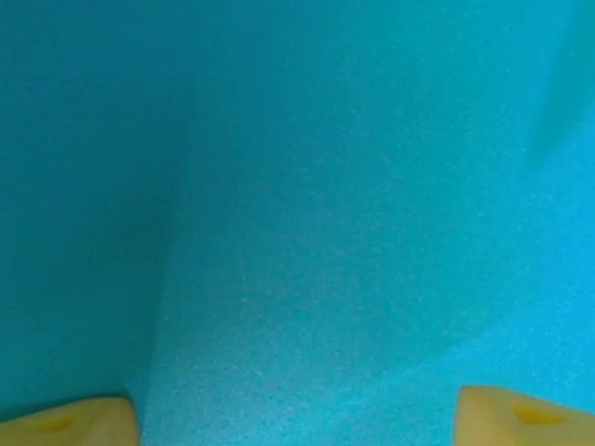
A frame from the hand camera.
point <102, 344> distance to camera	8.3 cm
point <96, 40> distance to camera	6.6 cm
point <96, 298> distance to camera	8.0 cm
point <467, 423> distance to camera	8.9 cm
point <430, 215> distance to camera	9.1 cm
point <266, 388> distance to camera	9.5 cm
